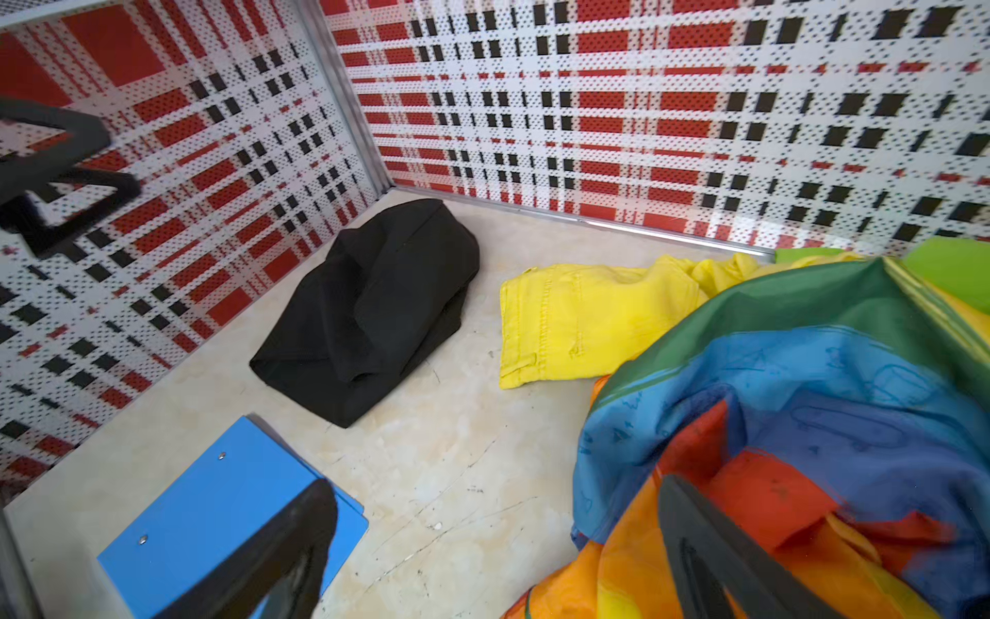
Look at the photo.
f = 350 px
> Can you tell me the distance from the gripper's fingers to the plain yellow cloth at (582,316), in m? Digits only.
0.309
